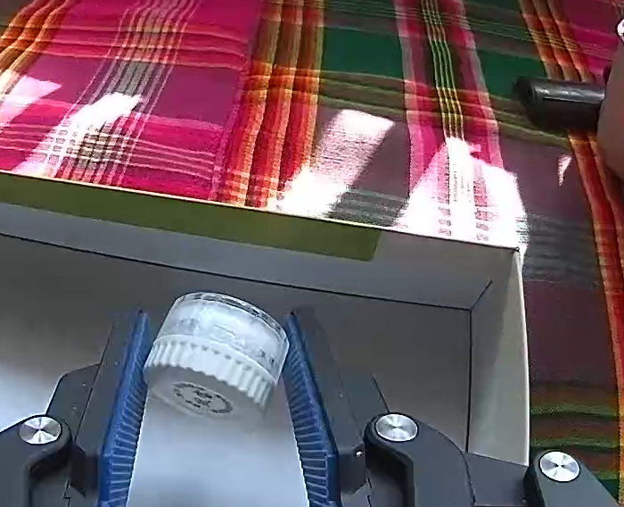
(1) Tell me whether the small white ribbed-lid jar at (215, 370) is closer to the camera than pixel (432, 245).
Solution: Yes.
